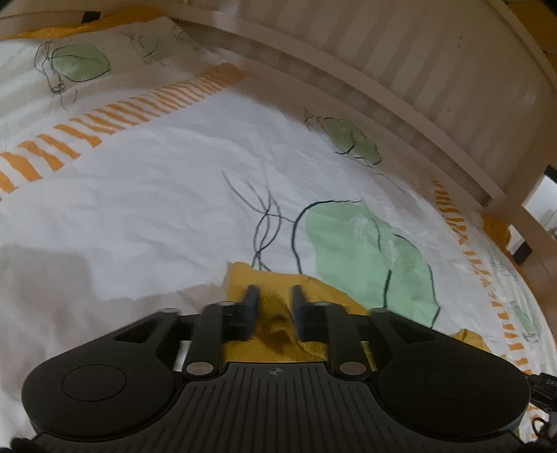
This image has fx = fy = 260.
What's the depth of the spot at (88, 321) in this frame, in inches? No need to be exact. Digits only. 5
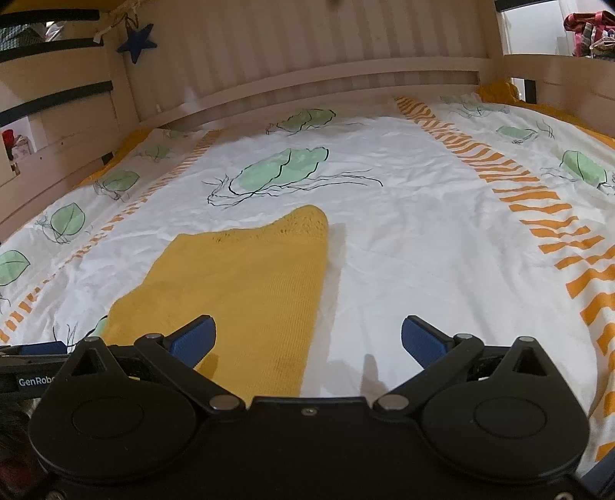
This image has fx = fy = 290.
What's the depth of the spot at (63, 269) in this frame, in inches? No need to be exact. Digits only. 16
